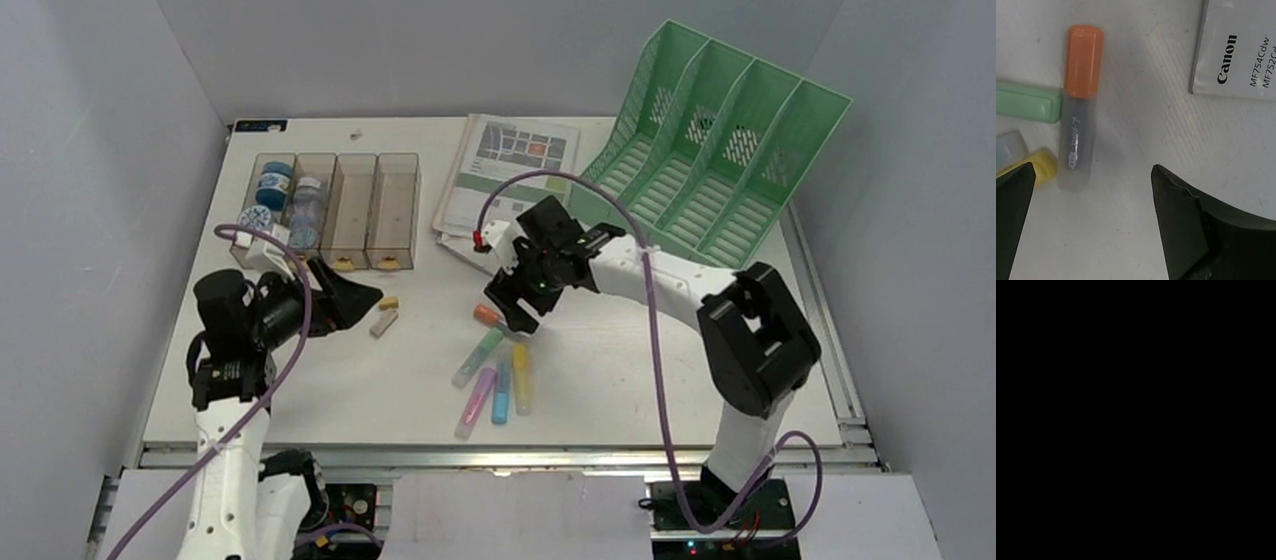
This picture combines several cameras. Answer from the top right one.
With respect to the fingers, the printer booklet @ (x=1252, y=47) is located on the right.
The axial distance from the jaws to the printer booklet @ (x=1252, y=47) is sixty-four millimetres.
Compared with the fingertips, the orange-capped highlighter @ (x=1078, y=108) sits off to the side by eleven millimetres left.
